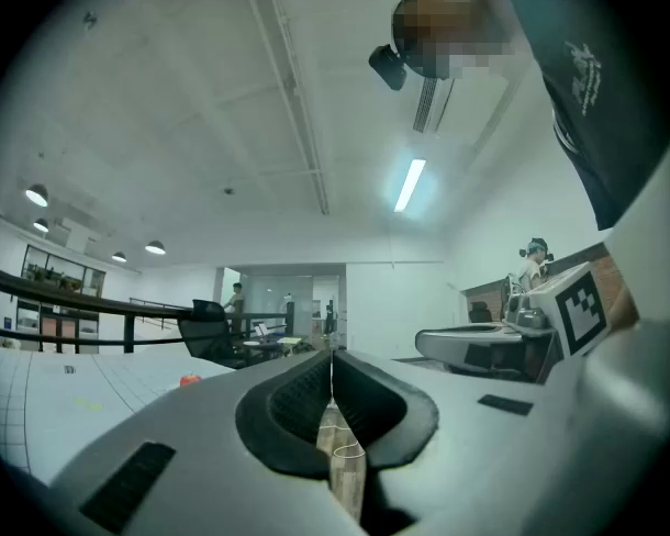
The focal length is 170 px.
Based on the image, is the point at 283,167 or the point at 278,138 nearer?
the point at 278,138

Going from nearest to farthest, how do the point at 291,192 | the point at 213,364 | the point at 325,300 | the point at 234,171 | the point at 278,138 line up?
1. the point at 213,364
2. the point at 278,138
3. the point at 234,171
4. the point at 291,192
5. the point at 325,300

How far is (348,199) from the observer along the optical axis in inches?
130.19

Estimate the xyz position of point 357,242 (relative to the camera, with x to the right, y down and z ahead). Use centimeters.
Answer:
(47.3, -54.2, 345.3)

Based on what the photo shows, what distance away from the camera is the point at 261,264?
3470 mm

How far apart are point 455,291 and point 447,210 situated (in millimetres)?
1803

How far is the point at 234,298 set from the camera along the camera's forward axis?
3466mm

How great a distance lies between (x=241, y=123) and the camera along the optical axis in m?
1.666

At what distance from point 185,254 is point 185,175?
2236 mm

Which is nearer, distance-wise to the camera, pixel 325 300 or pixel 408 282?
pixel 408 282

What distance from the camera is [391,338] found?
3035 millimetres

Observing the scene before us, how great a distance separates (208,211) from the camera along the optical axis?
3406 mm

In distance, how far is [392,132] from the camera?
1.860 meters

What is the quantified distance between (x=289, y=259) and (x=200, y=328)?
2.544 meters

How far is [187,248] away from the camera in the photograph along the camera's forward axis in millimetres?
3556

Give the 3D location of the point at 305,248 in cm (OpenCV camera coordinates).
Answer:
(-61.2, -40.7, 345.7)

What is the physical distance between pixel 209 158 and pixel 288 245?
7.369ft

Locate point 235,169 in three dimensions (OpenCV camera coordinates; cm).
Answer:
(-175.9, -176.5, 244.1)

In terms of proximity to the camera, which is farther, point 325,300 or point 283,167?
point 325,300

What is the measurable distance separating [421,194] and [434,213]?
0.795 meters

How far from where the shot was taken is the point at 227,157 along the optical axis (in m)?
2.166

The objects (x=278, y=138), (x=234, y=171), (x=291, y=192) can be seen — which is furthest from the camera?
(x=291, y=192)

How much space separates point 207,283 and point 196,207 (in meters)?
1.904
